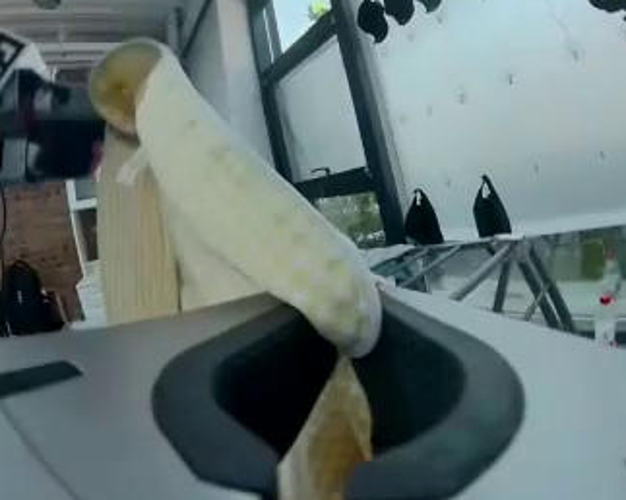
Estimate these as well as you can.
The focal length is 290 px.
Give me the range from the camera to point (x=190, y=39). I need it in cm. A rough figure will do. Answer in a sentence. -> Along the camera's viewing axis, point (x=190, y=39) is 223 centimetres out.
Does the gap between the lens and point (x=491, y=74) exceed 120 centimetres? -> Nope.
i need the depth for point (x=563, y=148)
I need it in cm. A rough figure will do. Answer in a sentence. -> Along the camera's viewing axis, point (x=563, y=148) is 66 centimetres out.
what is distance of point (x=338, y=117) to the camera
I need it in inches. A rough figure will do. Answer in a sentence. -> From the lens, point (x=338, y=117) is about 54 inches away.
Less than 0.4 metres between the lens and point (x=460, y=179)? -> Nope.
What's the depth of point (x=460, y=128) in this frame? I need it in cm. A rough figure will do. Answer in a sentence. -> Measured from the camera, point (x=460, y=128) is 92 centimetres away.
